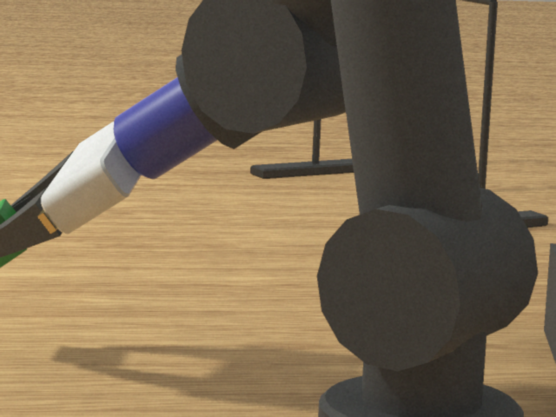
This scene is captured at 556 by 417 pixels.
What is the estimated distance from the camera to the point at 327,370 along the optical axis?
145.5cm

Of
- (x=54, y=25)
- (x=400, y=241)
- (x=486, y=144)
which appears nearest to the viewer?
(x=400, y=241)

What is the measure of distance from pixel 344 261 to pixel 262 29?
0.186 meters

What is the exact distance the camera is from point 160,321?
5.166ft

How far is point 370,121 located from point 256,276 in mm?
542

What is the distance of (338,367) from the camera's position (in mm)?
1463

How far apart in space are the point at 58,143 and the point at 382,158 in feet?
3.957

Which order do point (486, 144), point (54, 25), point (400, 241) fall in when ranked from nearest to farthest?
point (400, 241)
point (486, 144)
point (54, 25)

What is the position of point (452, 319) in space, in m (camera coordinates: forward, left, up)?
(1.185, -0.108, -0.069)

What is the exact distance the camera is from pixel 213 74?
133.6cm

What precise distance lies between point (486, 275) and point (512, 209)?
76mm

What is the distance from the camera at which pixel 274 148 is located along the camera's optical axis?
240.0 cm

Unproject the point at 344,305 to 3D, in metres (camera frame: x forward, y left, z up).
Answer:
(1.227, -0.043, -0.062)

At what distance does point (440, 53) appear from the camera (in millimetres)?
1209

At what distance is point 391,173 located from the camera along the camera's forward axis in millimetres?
1214

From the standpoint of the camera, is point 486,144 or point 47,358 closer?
point 47,358

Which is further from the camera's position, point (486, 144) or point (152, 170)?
point (486, 144)

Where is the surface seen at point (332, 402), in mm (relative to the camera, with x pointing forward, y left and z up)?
(1261, -36, -129)

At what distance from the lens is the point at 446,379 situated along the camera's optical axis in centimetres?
123.0

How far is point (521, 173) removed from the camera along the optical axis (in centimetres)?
230.8

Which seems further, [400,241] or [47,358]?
[47,358]

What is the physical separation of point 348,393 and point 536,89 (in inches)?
71.58

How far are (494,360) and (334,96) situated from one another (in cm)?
28.5
